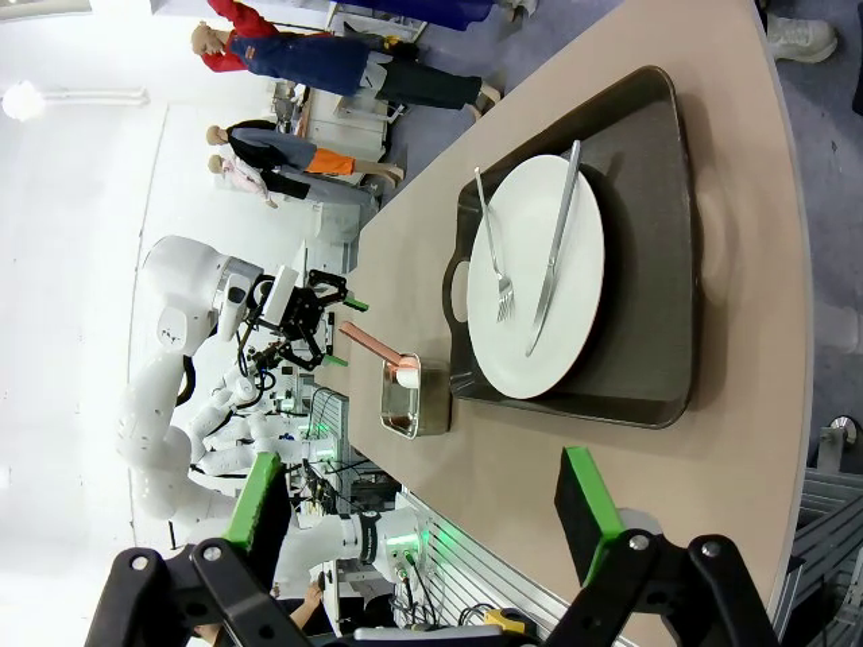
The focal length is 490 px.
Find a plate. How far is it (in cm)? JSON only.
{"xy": [526, 202], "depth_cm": 52.7}
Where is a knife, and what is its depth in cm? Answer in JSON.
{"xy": [546, 293], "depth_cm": 48.0}
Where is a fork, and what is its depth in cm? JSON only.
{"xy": [504, 286], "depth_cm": 56.0}
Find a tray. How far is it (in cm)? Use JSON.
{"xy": [630, 376], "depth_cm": 38.6}
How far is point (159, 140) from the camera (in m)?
4.862
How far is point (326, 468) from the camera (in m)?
2.192
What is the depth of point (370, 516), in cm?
113.6
